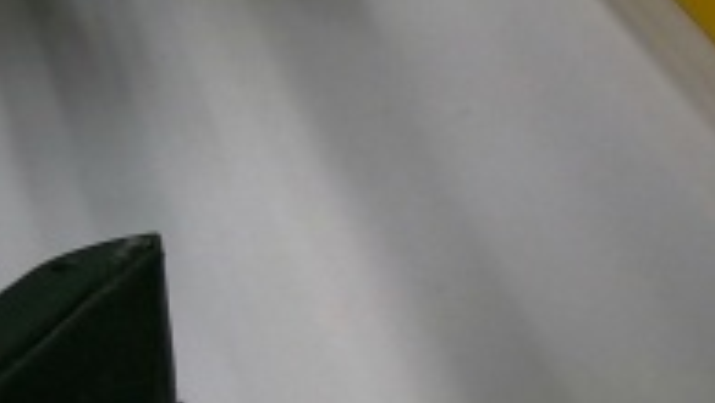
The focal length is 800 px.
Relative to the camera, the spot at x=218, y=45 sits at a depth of 11.2 in.
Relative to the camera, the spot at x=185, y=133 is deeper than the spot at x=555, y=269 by 2.2 in.
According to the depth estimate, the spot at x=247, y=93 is 10.6 in from the camera.
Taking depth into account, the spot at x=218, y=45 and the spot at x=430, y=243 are 4.4 in apart.
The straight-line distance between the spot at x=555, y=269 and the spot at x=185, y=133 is 5.0 in.
